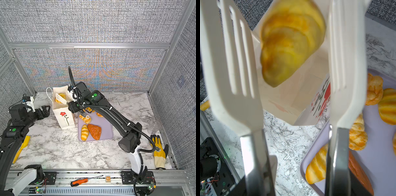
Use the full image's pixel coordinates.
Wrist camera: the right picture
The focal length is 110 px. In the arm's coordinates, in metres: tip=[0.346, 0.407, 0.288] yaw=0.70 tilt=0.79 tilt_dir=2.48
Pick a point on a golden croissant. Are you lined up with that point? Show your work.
Golden croissant: pixel (290, 42)
Spot straight below the gripper: (318, 139)
Offset right in the image ≈ -0.004 m
Offset up in the image ≈ 0.088 m
Image right, in the arm's axes = (cos(yaw), sin(yaw)) = (cos(0.70), sin(0.70)) = (0.765, 0.644)
Image up, in the arm's axes = (-sin(yaw), cos(yaw)) = (-0.644, 0.765)
Move = offset right × image right + offset up × image up = -0.004 × (0.765, 0.644) + 0.088 × (-0.644, 0.765) = (-0.060, 0.065) m
Goal = tip + move = (0.346, 0.407) + (-0.060, 0.065) = (0.286, 0.472) m
Length of the move = √((-0.060)² + 0.065²) = 0.088 m
Lined up (within 0.02 m)? 0.088 ≥ 0.02, so no
